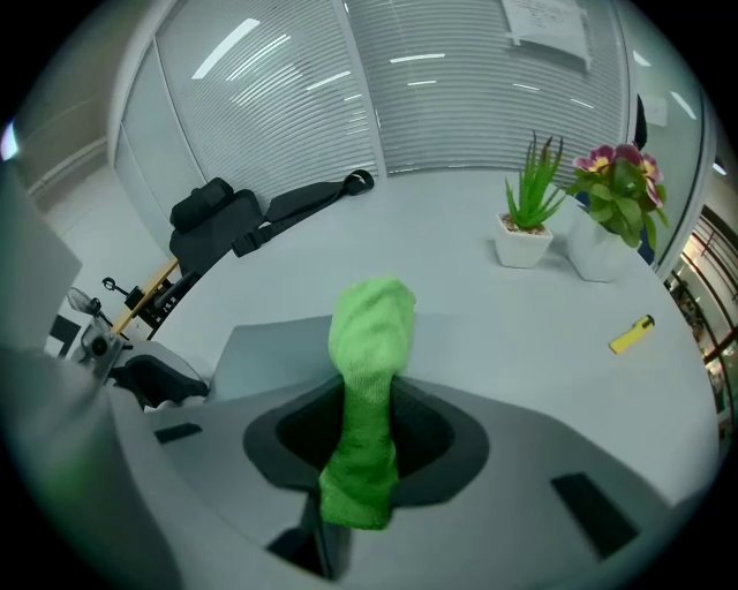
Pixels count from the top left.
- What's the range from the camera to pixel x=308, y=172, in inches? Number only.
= 26.2
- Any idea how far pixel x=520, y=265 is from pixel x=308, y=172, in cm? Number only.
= 84.2
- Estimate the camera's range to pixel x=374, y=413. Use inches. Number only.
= 3.4
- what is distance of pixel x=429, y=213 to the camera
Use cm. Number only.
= 29.2
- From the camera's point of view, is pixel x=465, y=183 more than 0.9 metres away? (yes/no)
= No.
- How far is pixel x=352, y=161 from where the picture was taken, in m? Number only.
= 0.604
